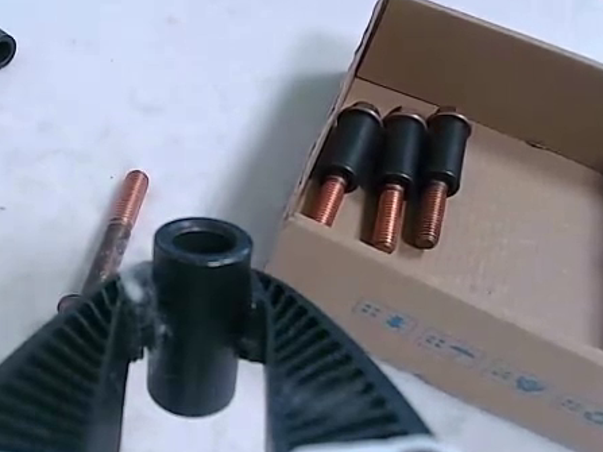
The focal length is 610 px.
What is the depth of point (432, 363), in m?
0.195
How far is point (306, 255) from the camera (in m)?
0.184
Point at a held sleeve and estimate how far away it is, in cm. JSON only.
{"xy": [201, 270], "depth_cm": 11.6}
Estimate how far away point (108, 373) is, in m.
0.100
